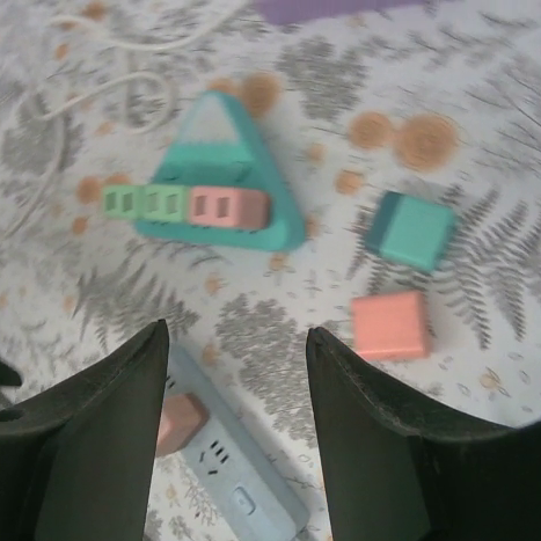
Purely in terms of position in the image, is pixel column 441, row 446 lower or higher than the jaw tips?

Lower.

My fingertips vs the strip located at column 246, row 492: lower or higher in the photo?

Higher.

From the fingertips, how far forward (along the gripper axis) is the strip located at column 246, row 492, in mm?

6 mm.

